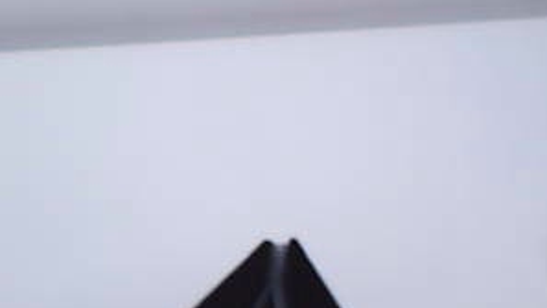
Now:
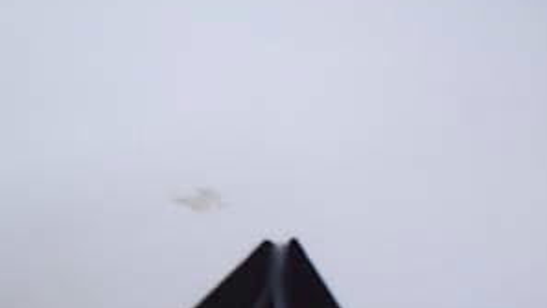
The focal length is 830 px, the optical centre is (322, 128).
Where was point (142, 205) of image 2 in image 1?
out of view
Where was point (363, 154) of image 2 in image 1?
[358, 298]
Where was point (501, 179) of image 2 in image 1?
out of view
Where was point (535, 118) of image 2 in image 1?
[514, 263]
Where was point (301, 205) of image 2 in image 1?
out of view
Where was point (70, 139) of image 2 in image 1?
[86, 277]
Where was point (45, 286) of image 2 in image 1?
out of view
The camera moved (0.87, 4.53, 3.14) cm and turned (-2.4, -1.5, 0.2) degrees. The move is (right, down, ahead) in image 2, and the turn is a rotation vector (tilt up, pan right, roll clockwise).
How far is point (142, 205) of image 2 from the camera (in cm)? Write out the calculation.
Match in image 1: out of view, so can't triangulate
Depth by eye: about 29.9 cm
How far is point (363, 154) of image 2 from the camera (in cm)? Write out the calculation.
Match in image 1: (358, 298)
Lens distortion: small
Without the rotation = (358, 298) rotated by (2.4, 1.5, -0.2) degrees = (380, 262)
Parallax in y = 262 - 154 = 108 px
Pixels from centre = 262 - 128 = 134 px
Depth = (focal length * move down - pixels from centre * move ahead) / parallax = (830 * 4.53 - 134 * 3.14) / 108 = (3759.9 - 420.76) / 108 = 3339.14 / 108 = 30.9 cm
